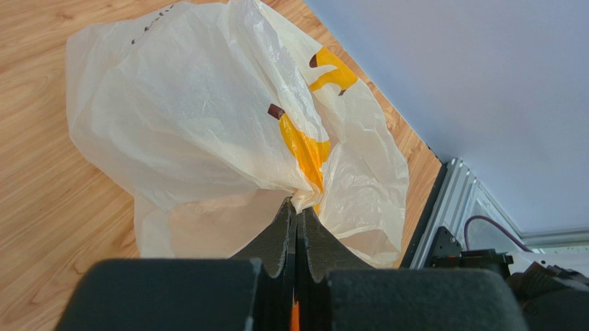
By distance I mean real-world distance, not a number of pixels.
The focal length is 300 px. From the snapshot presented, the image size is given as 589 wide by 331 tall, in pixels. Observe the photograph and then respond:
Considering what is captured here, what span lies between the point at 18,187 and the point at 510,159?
2.791ft

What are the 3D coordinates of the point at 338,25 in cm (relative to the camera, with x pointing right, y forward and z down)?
(8.6, 64.3, -31.0)

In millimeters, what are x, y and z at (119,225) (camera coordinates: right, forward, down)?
(-203, 336, 65)

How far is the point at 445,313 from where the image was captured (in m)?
0.03

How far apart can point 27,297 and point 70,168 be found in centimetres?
13.2

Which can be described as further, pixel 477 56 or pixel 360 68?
pixel 360 68

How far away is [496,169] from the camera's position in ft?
2.32

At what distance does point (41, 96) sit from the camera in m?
0.34

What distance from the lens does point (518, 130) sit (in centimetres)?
61.4

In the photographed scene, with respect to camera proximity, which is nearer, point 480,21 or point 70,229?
point 70,229

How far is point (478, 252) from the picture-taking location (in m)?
0.48

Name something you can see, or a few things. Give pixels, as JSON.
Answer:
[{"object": "bag", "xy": [193, 103]}]

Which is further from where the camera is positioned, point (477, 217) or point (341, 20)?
point (477, 217)

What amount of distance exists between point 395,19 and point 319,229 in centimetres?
60.2

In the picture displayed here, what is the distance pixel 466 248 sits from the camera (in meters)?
0.65

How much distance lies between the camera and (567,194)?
65.9 cm

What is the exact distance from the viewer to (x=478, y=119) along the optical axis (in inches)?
25.22

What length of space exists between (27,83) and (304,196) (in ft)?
1.25
